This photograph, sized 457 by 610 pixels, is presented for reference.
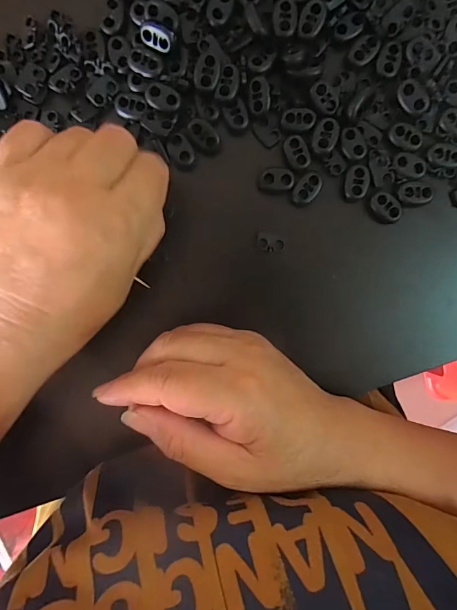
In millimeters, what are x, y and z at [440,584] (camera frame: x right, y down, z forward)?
(85, 112, 161)

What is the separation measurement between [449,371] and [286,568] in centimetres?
88.0

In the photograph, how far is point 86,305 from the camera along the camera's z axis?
0.172 metres

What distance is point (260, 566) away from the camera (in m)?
0.171

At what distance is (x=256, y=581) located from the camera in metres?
0.168

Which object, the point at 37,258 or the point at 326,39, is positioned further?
the point at 326,39

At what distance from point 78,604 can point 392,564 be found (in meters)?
0.132

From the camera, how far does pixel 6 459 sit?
0.298 meters

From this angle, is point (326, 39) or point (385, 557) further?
point (326, 39)

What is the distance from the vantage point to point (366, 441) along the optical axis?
0.207 m

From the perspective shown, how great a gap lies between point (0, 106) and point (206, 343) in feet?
0.606

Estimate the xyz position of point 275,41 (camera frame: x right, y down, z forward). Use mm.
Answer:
(27, -151, 217)

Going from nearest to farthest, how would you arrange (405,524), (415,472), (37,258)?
1. (37,258)
2. (405,524)
3. (415,472)

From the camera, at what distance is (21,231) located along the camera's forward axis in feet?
0.525

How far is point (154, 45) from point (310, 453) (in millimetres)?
231

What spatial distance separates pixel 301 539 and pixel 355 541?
0.023 metres

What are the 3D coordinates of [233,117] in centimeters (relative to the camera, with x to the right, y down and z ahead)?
(0.3, -11.0, 22.3)

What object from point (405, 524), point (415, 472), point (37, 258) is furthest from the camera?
point (415, 472)

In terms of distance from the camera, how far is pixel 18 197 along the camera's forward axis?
159 millimetres

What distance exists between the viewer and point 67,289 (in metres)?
0.166

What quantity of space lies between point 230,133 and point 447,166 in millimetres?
130

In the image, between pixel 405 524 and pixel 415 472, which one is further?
pixel 415 472

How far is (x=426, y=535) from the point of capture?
0.179 meters
